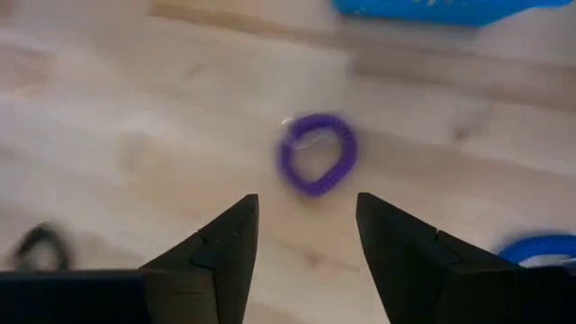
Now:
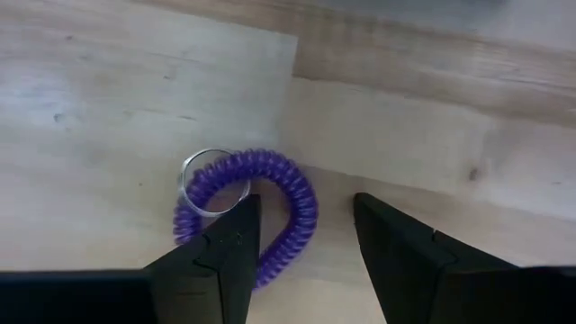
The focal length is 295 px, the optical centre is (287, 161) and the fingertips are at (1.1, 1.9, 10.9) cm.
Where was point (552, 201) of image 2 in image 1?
[519, 155]
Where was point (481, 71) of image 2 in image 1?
[471, 72]
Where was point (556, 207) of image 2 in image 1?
[522, 160]
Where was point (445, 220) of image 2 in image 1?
[441, 164]
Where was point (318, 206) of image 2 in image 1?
[358, 149]
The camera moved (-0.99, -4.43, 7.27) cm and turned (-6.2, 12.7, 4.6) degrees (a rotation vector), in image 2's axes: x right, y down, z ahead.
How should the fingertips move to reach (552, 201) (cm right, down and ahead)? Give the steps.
Match in image 1: (519, 155)
Lens distortion: small
Corrected for the turn = (519, 155) rotated by (6.2, -12.7, -4.6) degrees = (427, 112)
Disparity in x = 427 − 552 = -125 px
Pixels from centre = 427 − 287 = 140 px
Depth = (focal length × move right − pixels from centre × move ahead) / disparity = (295 × (-0.99) − 140 × 7.27) / (-125) = (-292.05 − 1017.8) / (-125) = -1309.85 / (-125) = 10.5 cm
Right of the camera ≈ 9.6 cm
Down from the camera ≈ 1.4 cm
Offset = (right, down, depth) − fingertips = (9.6, 1.4, 10.5) − (1.1, 1.9, 10.9) = (8.5, -0.5, -0.4) cm
Between the fingers? no
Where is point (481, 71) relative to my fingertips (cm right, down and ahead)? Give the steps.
Match in image 1: (471, 72)
Lens distortion: small
Corrected for the turn = (471, 72) rotated by (6.2, -12.7, -4.6) degrees = (387, 36)
Disparity in x = 387 − 481 = -94 px
Pixels from centre = 387 − 287 = 100 px
Depth = (focal length × move right − pixels from centre × move ahead) / disparity = (295 × (-0.99) − 100 × 7.27) / (-94) = (-292.05 − 727) / (-94) = -1019.05 / (-94) = 10.8 cm
Right of the camera ≈ 7.2 cm
Down from the camera ≈ -3.4 cm
Offset = (right, down, depth) − fingertips = (7.2, -3.4, 10.8) − (1.1, 1.9, 10.9) = (6.1, -5.3, -0.1) cm
Between the fingers? no
